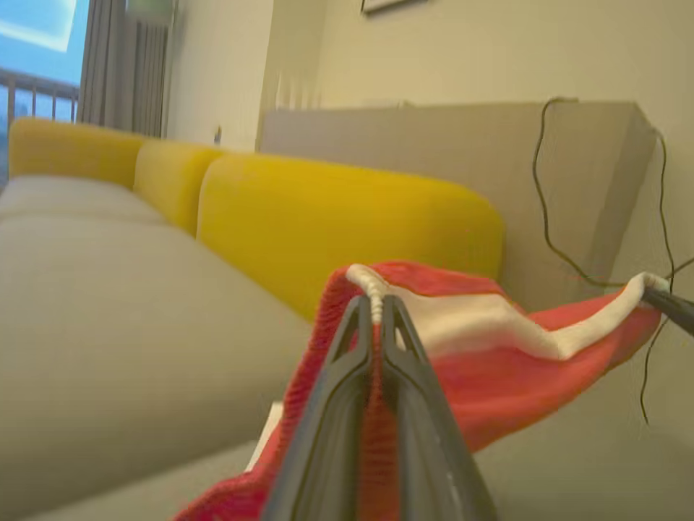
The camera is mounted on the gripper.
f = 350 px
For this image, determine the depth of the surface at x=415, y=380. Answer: approximately 7.4 centimetres
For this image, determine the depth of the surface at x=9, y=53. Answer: approximately 270.8 centimetres
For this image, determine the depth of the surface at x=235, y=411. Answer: approximately 47.7 centimetres
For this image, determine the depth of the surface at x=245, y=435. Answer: approximately 47.8 centimetres
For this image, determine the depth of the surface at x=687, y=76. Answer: approximately 71.2 centimetres
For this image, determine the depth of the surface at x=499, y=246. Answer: approximately 73.6 centimetres
